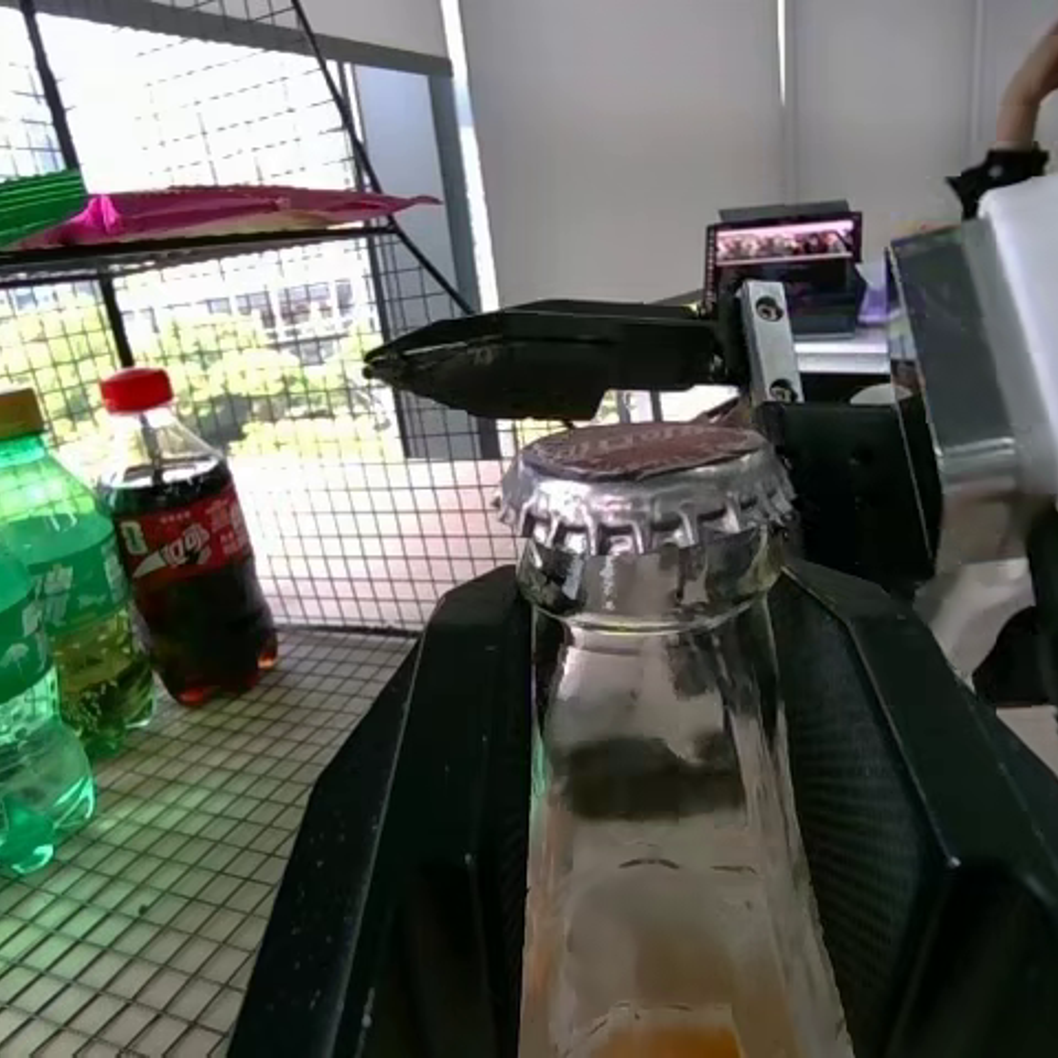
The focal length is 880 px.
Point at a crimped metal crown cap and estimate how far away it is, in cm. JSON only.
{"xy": [596, 490], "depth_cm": 8.2}
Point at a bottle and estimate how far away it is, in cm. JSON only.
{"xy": [16, 497], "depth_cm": 34.1}
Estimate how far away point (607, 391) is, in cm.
19.6
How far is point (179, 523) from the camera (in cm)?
38.6
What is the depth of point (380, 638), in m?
0.464
